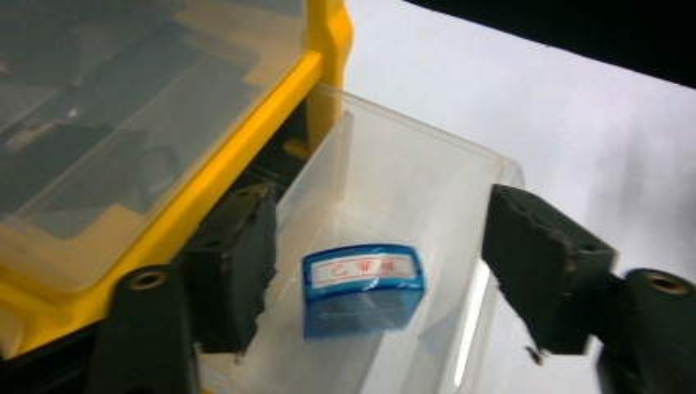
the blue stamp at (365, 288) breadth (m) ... 0.046
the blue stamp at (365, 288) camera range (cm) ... 13.0
